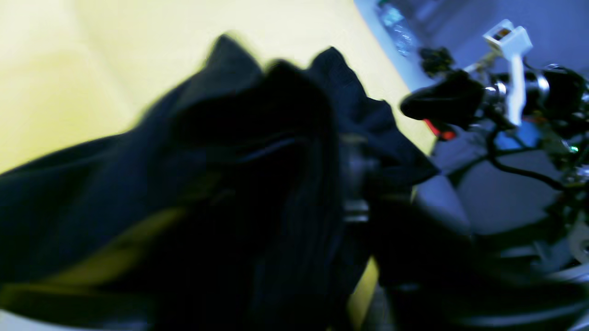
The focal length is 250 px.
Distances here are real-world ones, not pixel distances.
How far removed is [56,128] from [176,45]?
11.6 centimetres

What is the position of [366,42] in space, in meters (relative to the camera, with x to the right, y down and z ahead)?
(0.137, -0.260, 0.515)

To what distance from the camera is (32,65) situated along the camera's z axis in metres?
0.142

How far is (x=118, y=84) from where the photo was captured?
0.168 m

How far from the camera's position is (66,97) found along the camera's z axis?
0.146 metres

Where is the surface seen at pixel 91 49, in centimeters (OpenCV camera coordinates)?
(-14.1, -8.1, 16.7)

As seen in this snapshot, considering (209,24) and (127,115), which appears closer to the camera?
(127,115)

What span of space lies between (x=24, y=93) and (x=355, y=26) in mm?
531

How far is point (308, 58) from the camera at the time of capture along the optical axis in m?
0.339

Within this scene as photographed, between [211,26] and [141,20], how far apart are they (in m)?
0.067

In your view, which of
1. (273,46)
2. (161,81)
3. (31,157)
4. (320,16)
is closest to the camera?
(31,157)

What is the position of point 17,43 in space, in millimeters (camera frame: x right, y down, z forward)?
(-165, -73, 142)

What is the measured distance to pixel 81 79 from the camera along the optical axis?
0.509ft

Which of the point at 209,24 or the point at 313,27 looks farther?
the point at 313,27

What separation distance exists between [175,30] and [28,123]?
0.450 feet

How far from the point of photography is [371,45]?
526 mm

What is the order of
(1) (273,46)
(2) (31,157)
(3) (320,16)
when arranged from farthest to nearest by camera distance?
(3) (320,16), (1) (273,46), (2) (31,157)

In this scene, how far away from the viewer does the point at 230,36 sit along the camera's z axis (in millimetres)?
257

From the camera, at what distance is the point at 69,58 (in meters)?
0.156

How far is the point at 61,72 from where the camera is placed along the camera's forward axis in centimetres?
15.0

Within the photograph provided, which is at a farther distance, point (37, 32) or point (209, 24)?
point (209, 24)

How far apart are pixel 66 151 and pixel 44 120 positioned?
0.084ft
